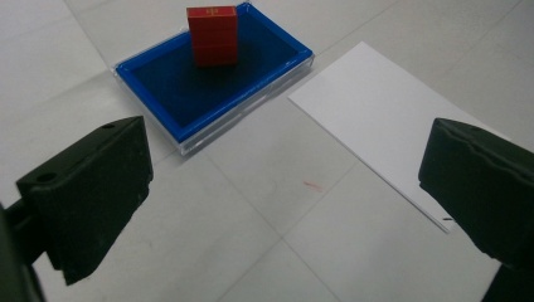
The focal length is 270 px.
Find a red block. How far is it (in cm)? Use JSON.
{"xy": [212, 20], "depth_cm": 17.5}
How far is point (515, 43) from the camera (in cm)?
28.6
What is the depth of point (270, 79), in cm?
20.9
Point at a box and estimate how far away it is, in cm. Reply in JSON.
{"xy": [197, 100], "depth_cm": 19.5}
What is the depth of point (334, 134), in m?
0.208
